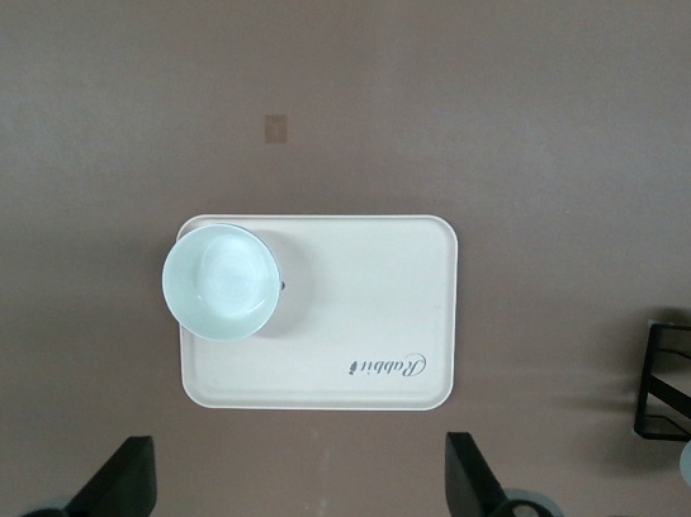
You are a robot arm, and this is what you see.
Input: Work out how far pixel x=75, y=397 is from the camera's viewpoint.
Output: 56.6 cm
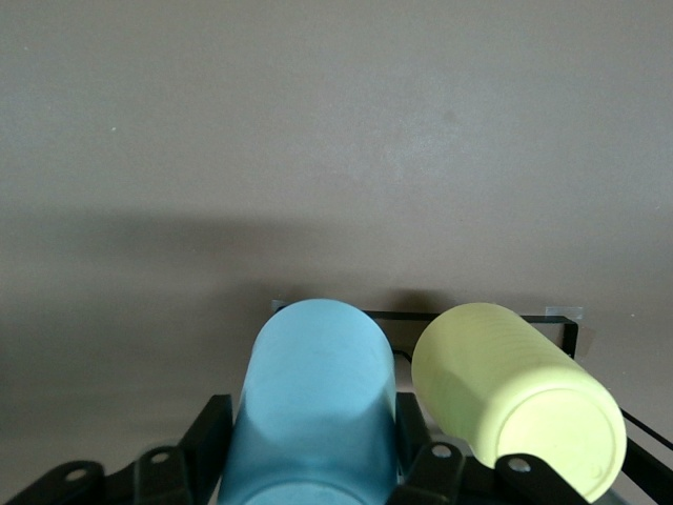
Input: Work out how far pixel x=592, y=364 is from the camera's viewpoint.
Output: 32.9 cm
